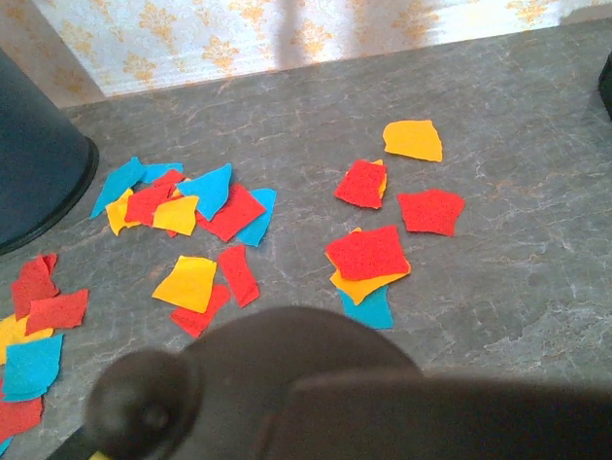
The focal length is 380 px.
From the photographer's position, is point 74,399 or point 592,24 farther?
point 592,24

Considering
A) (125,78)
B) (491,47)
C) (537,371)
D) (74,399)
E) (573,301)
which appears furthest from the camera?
(125,78)

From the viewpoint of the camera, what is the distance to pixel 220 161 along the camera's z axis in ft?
1.581

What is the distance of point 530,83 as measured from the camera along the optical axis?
435mm

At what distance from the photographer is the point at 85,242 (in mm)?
455

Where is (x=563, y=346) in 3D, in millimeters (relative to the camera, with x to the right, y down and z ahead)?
(188, 85, 273)

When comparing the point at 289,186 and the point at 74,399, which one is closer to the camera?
the point at 74,399

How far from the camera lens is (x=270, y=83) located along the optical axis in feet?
1.835

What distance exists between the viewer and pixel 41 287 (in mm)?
428

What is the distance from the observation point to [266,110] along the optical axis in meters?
0.521

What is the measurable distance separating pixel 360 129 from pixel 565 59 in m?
0.256

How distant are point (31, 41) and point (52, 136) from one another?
237 mm

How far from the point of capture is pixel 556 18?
0.477 m

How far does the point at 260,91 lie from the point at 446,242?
13.98 inches

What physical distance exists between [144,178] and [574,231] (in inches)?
18.90

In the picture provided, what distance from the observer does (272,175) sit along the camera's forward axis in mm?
446

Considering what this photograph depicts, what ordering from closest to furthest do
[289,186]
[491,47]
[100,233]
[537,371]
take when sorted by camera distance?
[537,371] → [289,186] → [100,233] → [491,47]

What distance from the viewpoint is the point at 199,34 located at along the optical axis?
551mm

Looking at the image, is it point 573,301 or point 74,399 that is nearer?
point 573,301

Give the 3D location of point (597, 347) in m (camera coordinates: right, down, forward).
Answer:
(0.209, 0.084, 0.267)

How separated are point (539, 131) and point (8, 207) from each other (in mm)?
601

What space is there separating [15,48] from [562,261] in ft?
2.638

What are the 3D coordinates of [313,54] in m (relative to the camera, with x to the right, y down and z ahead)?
(0.011, -0.257, 0.554)
